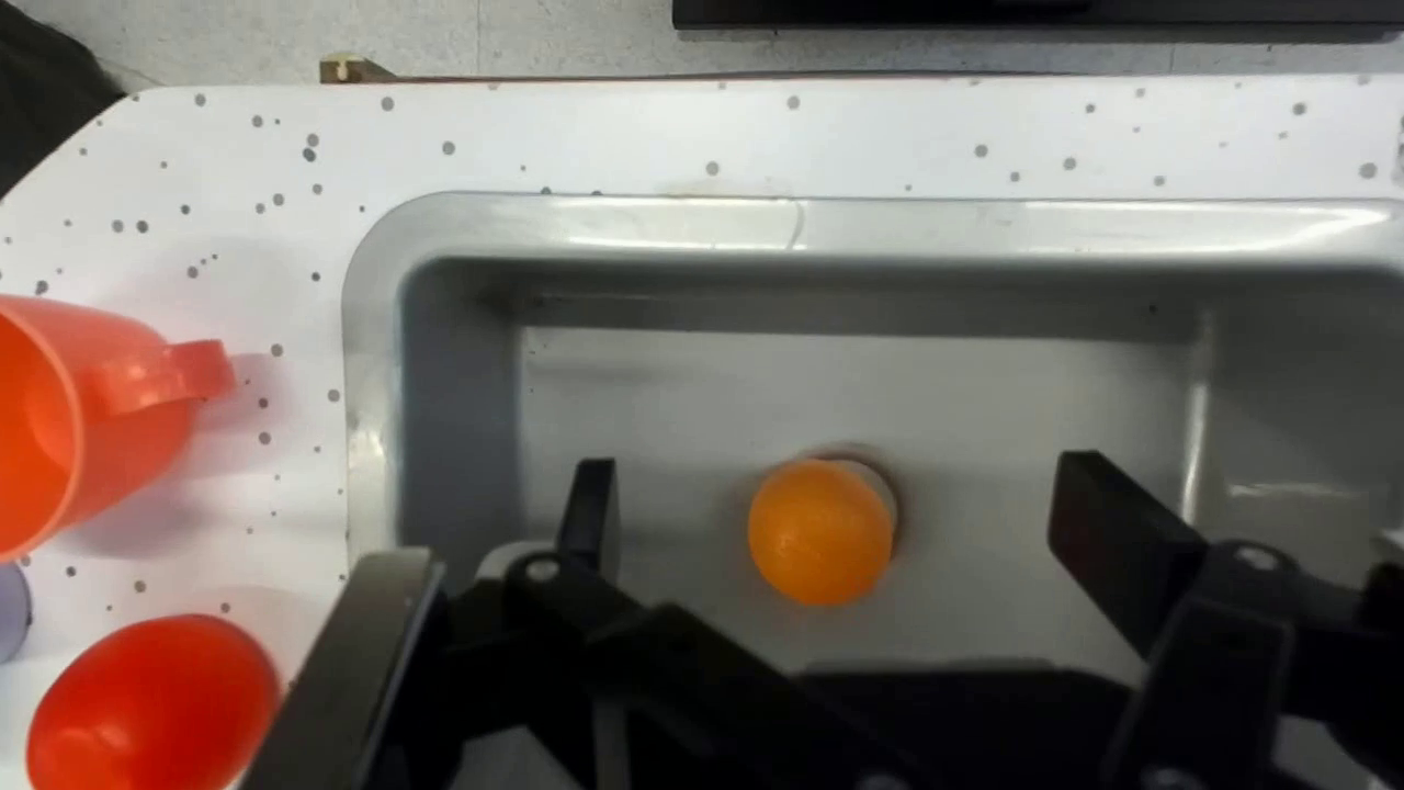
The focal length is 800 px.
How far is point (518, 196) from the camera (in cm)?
19.2
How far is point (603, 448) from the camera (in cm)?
26.5
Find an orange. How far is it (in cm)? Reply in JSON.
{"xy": [819, 537], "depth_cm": 20.4}
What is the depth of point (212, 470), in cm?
21.1
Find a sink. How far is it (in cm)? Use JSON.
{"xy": [681, 232], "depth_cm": 19.0}
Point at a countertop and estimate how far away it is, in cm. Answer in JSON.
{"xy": [614, 142], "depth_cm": 19.0}
